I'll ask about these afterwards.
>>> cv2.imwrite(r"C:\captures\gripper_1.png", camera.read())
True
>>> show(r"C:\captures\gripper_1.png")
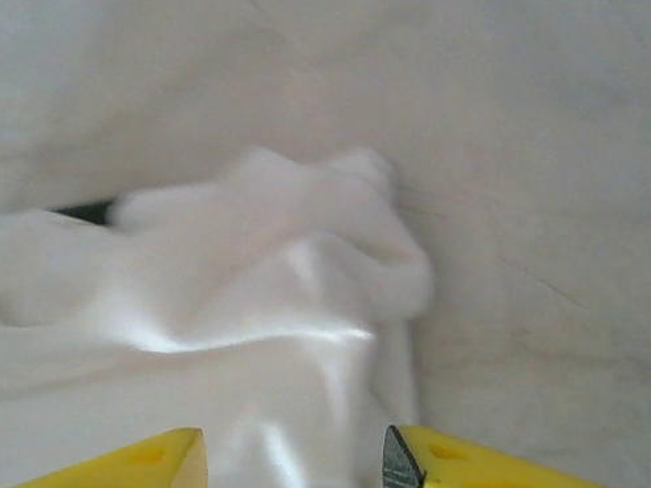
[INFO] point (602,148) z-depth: 14.7 cm
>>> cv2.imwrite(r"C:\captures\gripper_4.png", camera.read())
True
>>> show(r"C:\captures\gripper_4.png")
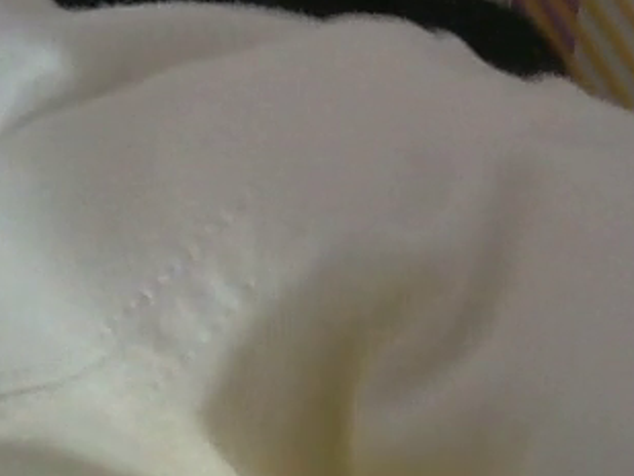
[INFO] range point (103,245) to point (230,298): 2.3 cm
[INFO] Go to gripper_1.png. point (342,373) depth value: 15.7 cm
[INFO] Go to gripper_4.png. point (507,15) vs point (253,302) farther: Point (507,15)
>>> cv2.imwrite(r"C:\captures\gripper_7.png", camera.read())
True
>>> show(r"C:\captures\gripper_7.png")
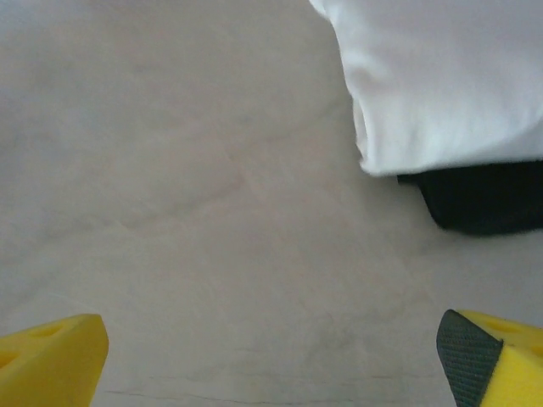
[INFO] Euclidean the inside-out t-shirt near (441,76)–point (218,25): 22.7 cm
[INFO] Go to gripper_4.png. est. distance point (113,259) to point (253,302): 2.4 cm
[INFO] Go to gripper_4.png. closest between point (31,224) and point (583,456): Point (583,456)
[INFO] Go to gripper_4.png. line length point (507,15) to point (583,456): 17.1 cm
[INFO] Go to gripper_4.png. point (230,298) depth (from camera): 9.8 cm
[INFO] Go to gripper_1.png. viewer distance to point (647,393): 14.2 cm
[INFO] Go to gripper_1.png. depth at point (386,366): 16.5 cm
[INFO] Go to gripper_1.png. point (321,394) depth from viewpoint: 16.0 cm
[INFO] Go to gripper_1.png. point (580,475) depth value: 14.9 cm
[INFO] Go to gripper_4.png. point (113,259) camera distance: 11.0 cm
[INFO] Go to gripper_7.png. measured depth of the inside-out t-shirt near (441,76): 15.7 cm
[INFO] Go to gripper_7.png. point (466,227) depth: 18.3 cm
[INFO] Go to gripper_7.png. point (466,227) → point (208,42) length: 26.0 cm
